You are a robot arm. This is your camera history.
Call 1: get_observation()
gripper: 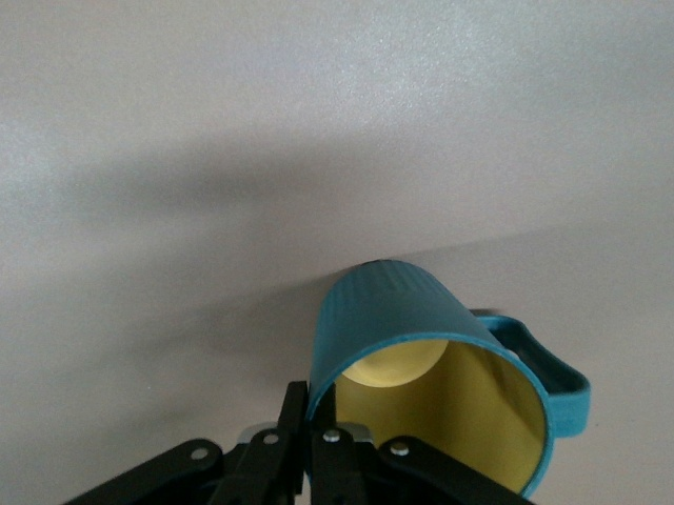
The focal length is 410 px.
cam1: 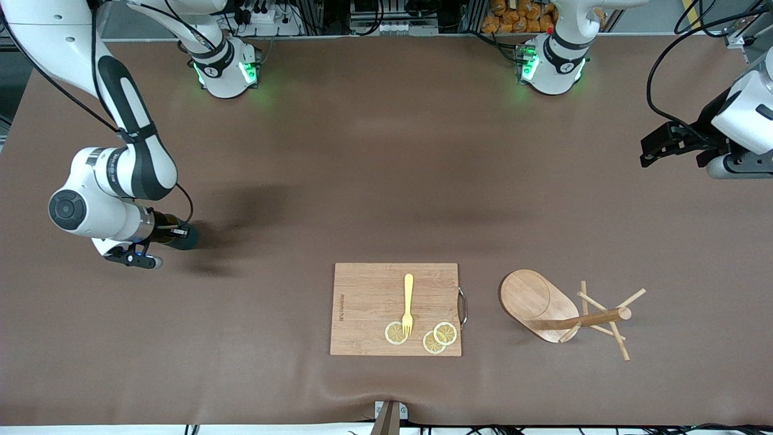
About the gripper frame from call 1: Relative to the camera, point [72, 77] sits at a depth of 7.1 inches.
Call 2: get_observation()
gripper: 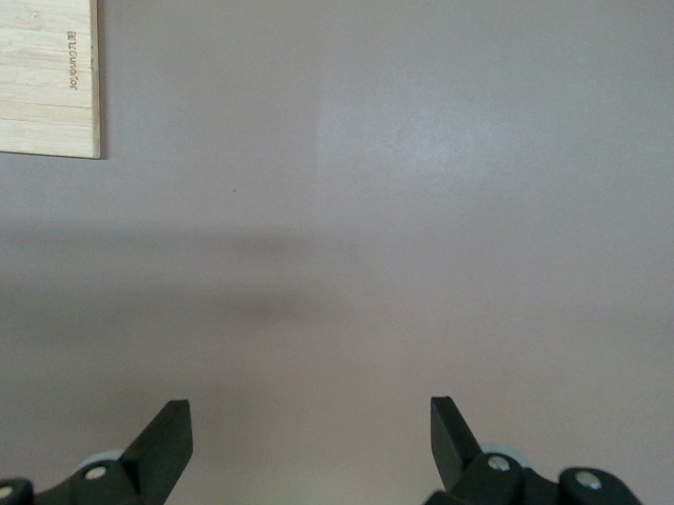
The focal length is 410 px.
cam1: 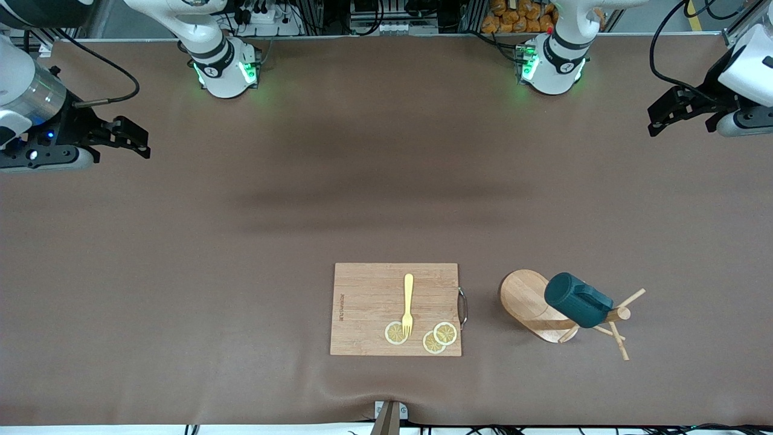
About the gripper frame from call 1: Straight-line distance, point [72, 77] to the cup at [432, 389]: 9.0 inches.
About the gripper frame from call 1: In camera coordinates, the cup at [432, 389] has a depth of 8.4 inches.
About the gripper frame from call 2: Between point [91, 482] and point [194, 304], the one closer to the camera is point [91, 482].
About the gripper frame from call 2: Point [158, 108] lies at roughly 21.2 inches from the camera.
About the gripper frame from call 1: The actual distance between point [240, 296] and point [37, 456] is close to 6.6 inches.
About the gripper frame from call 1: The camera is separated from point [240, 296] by 8.5 inches.
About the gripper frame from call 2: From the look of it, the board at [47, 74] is 20.3 inches from the camera.
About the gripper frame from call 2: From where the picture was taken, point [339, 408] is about 24.1 inches away.
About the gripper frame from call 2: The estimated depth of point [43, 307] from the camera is 23.3 inches.
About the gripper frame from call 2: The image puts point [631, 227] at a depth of 21.9 inches.
